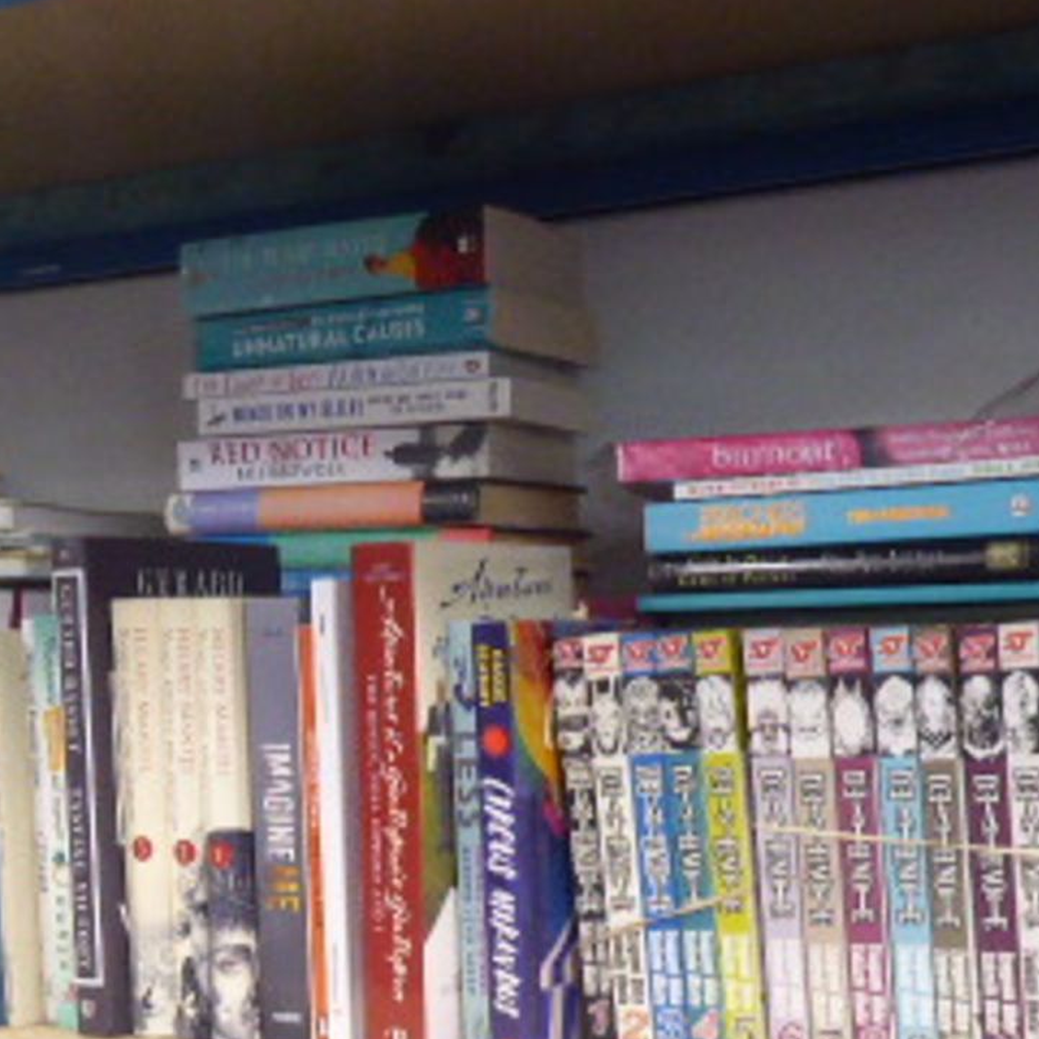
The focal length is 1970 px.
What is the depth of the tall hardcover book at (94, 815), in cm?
87.3
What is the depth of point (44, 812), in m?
0.90
